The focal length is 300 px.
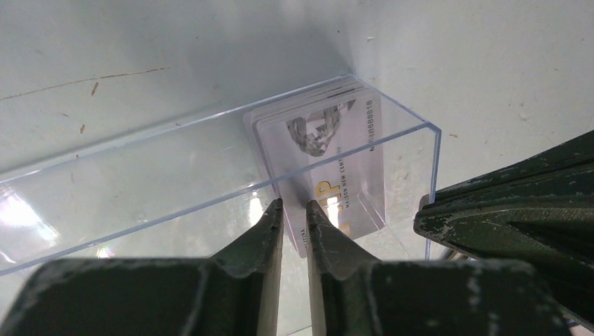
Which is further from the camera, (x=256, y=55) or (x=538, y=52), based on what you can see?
(x=538, y=52)

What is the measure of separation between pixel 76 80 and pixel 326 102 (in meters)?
0.10

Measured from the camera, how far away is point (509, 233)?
0.10 metres

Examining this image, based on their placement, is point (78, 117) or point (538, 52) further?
point (538, 52)

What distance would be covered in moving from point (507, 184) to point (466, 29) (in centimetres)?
9.5

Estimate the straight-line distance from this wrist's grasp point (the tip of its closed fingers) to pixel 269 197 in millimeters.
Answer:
28

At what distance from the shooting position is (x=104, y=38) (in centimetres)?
11.1

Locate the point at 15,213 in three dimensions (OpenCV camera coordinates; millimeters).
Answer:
(-131, 21, 138)

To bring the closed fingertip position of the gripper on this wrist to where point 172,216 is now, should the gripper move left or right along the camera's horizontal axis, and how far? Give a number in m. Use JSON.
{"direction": "left", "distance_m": 0.067}

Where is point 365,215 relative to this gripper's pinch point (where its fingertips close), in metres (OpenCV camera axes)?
(0.038, 0.007, 0.016)

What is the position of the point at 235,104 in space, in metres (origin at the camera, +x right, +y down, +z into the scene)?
(-0.030, -0.029, 0.139)

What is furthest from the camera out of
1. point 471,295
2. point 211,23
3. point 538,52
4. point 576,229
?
point 538,52

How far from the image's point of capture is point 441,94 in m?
0.17

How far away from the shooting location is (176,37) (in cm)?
11.8

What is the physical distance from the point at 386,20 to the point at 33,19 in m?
0.14

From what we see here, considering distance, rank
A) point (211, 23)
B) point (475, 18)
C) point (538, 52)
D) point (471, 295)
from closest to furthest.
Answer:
point (471, 295)
point (211, 23)
point (475, 18)
point (538, 52)

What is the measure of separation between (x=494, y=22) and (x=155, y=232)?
0.21 metres

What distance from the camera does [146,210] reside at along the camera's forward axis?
156mm

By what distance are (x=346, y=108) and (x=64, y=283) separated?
0.363 ft

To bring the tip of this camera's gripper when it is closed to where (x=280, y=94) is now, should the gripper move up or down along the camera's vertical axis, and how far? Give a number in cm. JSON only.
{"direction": "up", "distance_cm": 5.4}

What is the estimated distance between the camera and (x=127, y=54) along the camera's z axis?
0.12 metres

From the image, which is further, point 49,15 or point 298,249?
point 298,249

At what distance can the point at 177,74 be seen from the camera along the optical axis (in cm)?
12.5

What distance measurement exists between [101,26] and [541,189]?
15.6 cm

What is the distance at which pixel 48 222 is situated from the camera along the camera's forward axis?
0.474 feet

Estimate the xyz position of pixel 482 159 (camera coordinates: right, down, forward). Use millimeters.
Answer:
(129, -6, 211)

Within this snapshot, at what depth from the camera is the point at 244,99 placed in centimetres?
13.9
